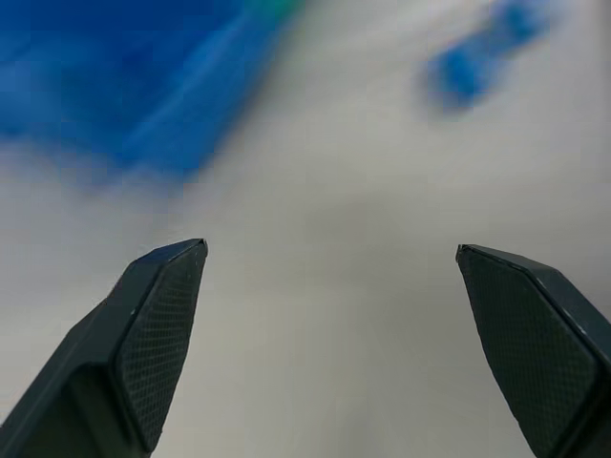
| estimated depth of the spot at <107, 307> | 6.3 centimeters |
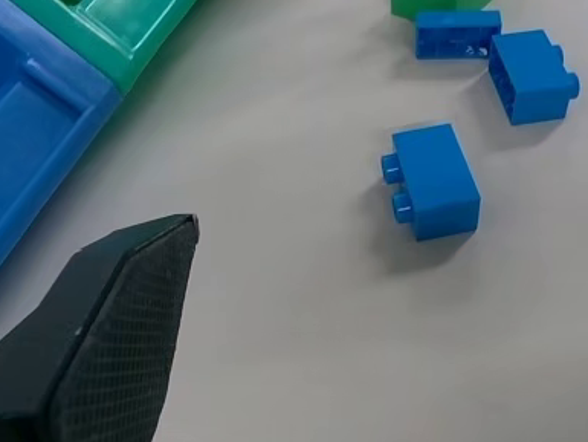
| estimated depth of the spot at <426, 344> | 15.9 centimeters |
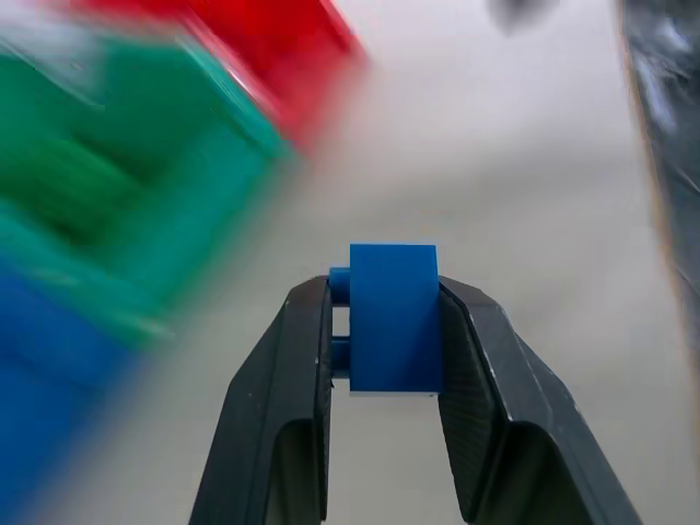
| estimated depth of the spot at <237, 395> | 6.2 centimeters |
